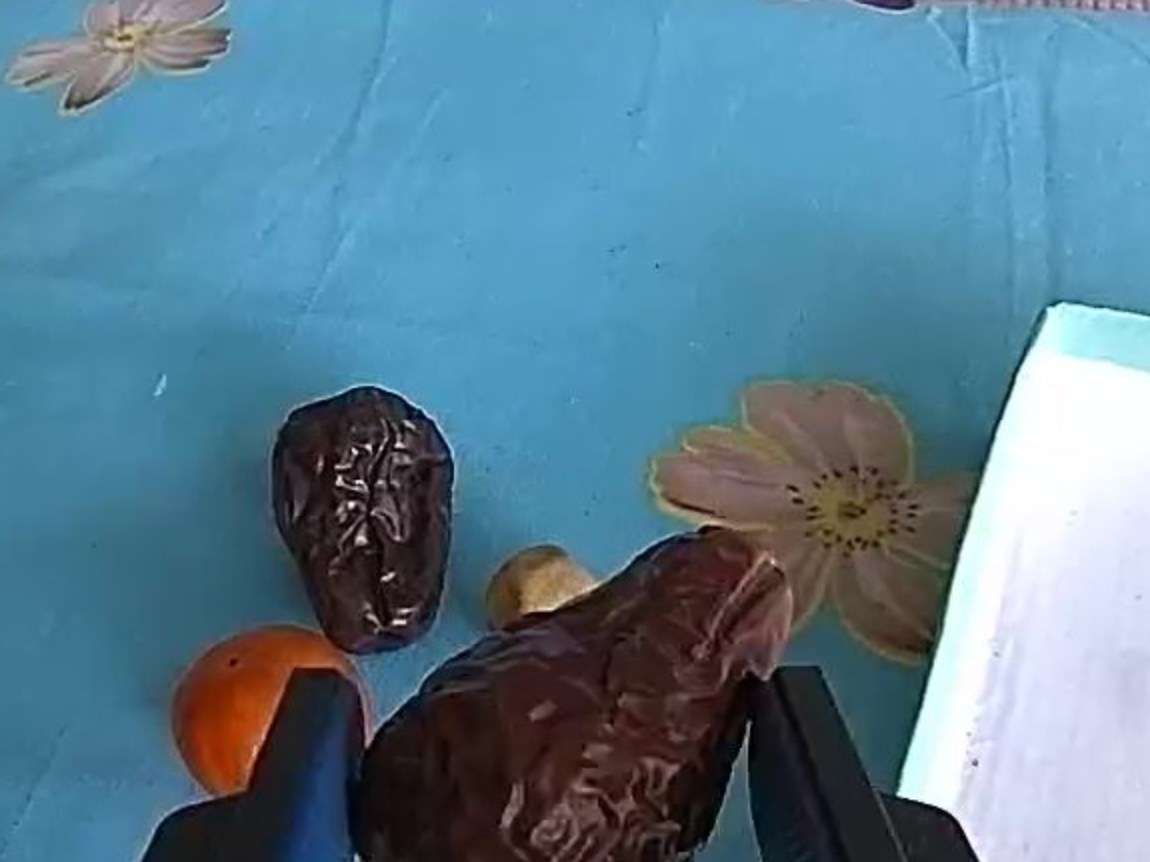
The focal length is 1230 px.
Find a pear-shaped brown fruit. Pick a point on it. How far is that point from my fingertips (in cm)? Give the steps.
Where the fingertips would meet: pixel (553, 724), depth ≈ 12.9 cm
Pear-shaped brown fruit: pixel (545, 785), depth ≈ 10.7 cm
Ahead = object depth - fingertip depth = 10.7 - 12.9 = -2.2 cm
Right of the fingertips ≈ -0.1 cm
Down from the fingertips ≈ 0.0 cm
Straight-line distance = √(ahead² + right² + down²) = √((-2.2)² + (-0.1)² + 0.0²) = 2.2 cm
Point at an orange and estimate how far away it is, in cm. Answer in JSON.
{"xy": [233, 687], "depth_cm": 20.6}
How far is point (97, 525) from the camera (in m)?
0.269
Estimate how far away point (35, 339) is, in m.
0.316
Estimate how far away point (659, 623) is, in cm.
12.3
